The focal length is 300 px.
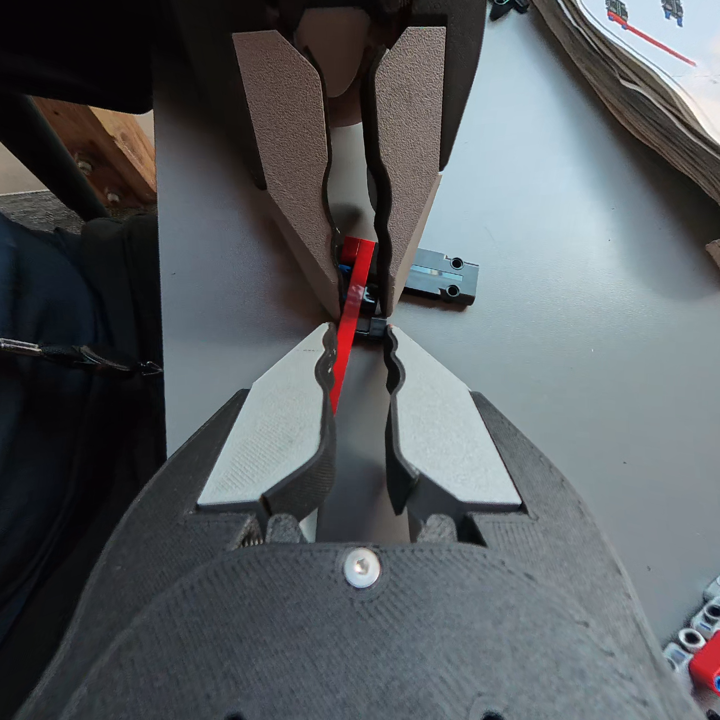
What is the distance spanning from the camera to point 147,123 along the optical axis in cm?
101.6

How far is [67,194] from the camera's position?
351mm

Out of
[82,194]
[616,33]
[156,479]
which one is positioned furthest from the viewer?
[82,194]

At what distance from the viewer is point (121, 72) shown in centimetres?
19.8

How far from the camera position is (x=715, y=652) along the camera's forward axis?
115mm

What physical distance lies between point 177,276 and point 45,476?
0.142 meters

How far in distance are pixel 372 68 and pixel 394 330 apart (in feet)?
0.294

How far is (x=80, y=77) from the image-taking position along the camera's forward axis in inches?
7.65

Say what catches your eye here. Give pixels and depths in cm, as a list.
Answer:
- open booklet [642, 58]: 17.8 cm
- table [545, 195]: 18.2 cm

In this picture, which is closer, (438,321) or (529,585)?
(529,585)

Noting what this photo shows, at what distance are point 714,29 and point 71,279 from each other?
19.29 inches

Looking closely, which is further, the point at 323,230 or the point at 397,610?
the point at 323,230

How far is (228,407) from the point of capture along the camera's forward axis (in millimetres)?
88

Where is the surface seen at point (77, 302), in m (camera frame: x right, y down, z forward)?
(-0.199, -0.041, 0.213)

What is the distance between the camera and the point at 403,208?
0.121 m

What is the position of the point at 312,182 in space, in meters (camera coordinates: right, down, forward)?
(-0.018, -0.066, 0.112)

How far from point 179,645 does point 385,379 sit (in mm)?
117

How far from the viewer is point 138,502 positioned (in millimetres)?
63
